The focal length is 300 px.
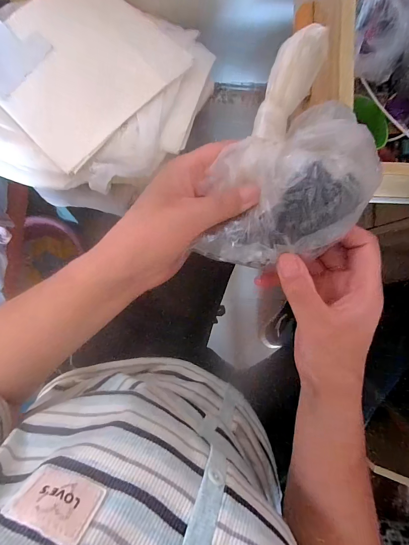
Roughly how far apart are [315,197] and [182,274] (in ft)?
1.073

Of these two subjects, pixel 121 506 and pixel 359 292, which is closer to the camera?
pixel 121 506

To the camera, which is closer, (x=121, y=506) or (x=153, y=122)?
(x=121, y=506)

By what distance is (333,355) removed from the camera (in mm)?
213

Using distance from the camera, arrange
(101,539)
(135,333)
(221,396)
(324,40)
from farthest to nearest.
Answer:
(135,333) → (221,396) → (324,40) → (101,539)

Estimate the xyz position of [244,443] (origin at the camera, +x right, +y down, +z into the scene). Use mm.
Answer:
(46, 200, 355)

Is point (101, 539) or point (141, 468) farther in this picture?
point (141, 468)

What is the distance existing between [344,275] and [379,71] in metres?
0.368

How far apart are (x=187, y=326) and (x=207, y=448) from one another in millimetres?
265

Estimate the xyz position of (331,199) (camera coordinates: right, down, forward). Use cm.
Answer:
(7.5, -4.3, 17.8)

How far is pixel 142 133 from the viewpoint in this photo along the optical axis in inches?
19.22

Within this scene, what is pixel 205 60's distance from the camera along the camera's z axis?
51.0cm

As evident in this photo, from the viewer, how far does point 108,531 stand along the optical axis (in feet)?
0.522

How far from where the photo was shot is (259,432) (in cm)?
39.2

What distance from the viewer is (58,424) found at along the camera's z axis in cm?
22.9

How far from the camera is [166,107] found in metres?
0.491

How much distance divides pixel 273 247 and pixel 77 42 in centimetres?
54.1

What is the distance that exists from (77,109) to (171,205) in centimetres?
41.4

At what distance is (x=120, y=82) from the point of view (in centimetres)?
51.3

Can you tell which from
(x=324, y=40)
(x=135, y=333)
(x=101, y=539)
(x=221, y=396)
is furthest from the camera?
(x=135, y=333)

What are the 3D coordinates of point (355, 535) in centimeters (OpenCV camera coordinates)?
(12.9, 22.4, 25.8)

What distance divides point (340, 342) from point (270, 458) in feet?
0.840

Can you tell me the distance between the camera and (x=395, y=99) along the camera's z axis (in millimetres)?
451
